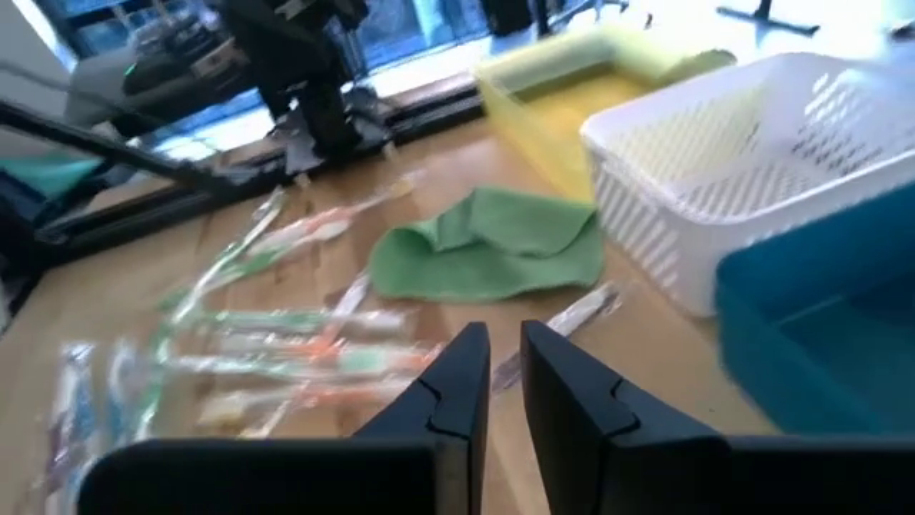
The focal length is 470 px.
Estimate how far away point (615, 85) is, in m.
0.549
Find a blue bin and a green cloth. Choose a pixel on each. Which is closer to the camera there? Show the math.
Blue bin: pixel (815, 293), depth ≈ 26.6 cm
Green cloth: pixel (512, 243), depth ≈ 36.2 cm
Comparison: 26.6 < 36.2
Answer: blue bin
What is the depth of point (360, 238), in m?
0.428
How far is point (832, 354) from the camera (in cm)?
24.9
